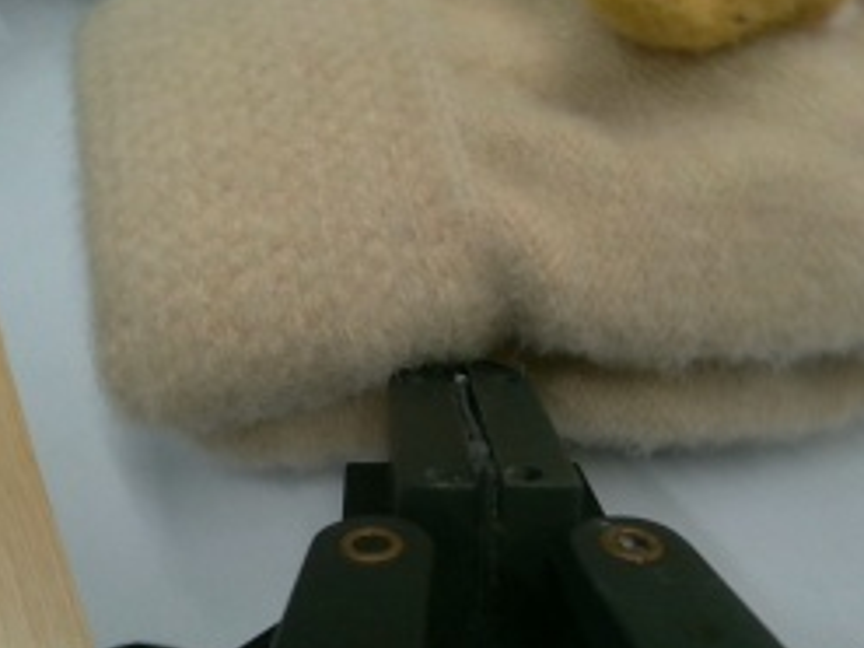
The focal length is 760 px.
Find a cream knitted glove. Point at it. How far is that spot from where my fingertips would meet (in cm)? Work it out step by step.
Where the fingertips would meet: at (447, 422), depth ≈ 11.2 cm
Cream knitted glove: at (767, 232), depth ≈ 12.1 cm
Ahead = object depth − fingertip depth = 12.1 − 11.2 = 0.9 cm
Right of the fingertips ≈ 5.2 cm
Down from the fingertips ≈ -3.0 cm
Total distance = √(ahead² + right² + down²) = √(0.9² + 5.2² + (-3.0)²) = 6.1 cm
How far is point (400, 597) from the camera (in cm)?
6.5
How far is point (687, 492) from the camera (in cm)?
12.7
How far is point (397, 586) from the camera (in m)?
0.066
